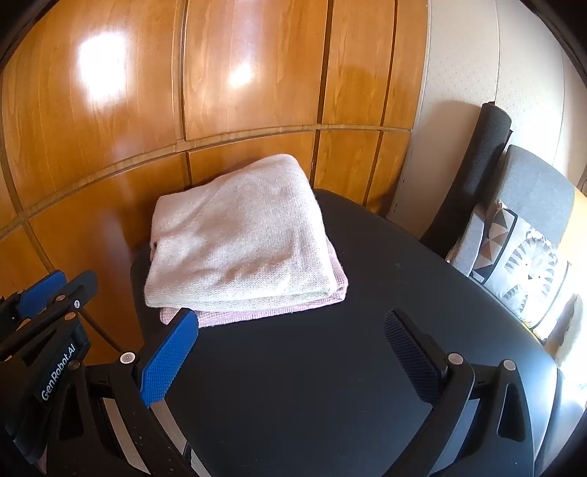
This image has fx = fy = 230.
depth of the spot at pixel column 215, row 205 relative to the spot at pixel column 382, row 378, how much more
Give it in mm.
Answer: 130
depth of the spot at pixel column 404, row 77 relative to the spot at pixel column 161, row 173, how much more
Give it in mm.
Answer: 228
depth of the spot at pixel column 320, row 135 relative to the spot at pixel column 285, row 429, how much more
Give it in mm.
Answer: 421
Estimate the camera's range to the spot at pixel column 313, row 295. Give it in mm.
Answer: 282
